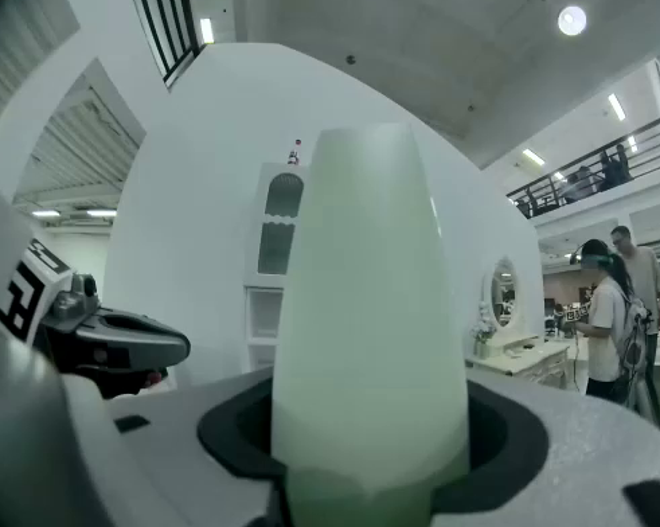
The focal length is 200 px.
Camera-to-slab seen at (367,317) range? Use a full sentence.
The camera sees the slab seen at (367,317) at a depth of 7.4 cm.
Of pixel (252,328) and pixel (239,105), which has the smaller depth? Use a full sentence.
Of pixel (239,105) and pixel (252,328), the one nearer the lens is pixel (252,328).
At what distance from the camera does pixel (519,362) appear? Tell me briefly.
The distance between the lens and pixel (519,362) is 95.7 cm.
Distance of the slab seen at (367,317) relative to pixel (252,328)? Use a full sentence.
The distance separating pixel (252,328) and the slab seen at (367,317) is roughly 103.9 cm.
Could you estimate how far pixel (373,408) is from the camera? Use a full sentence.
In this image, the depth of pixel (373,408) is roughly 5.8 cm.
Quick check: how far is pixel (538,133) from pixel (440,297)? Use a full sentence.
A string stretched from pixel (538,133) to pixel (440,297) would measure 569.5 cm.
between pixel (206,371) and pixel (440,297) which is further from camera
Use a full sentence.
Given pixel (206,371) and pixel (440,297), the farther one from the lens is pixel (206,371).
